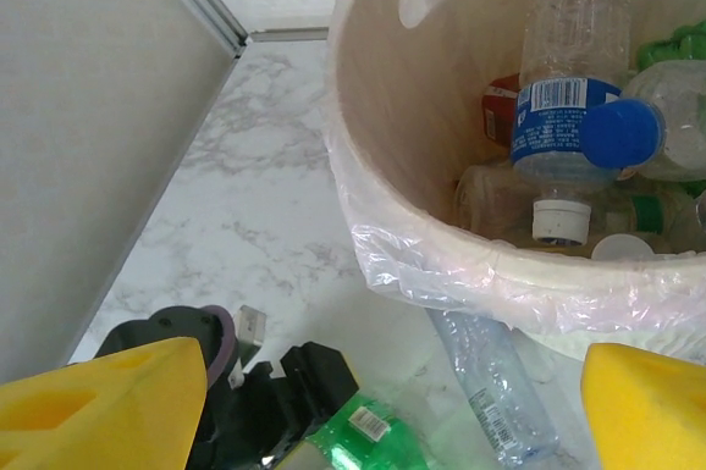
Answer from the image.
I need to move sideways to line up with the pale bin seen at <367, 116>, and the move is 15 millimeters to the left.
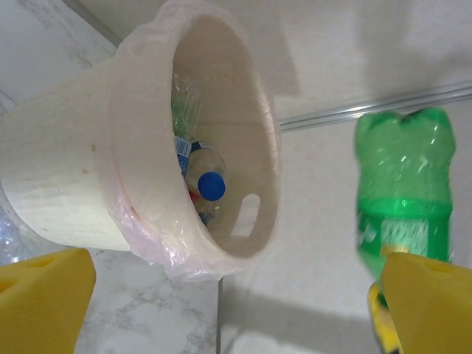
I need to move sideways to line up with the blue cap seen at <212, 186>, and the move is 31 millimeters to the left.
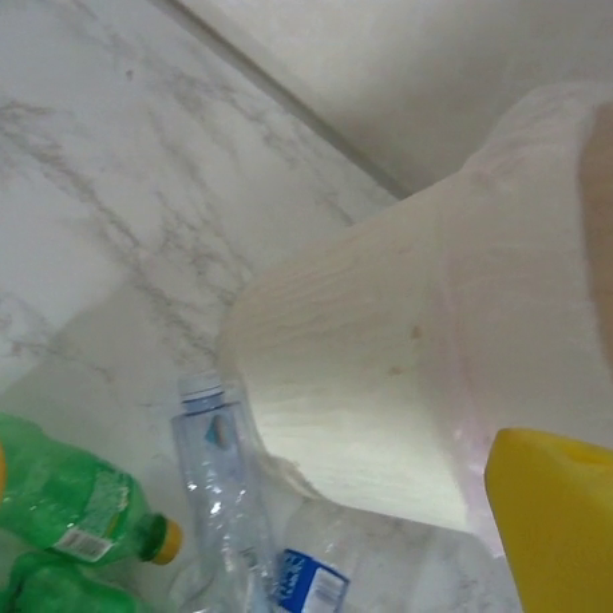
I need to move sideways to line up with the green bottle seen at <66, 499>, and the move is 103 millimeters to the left.
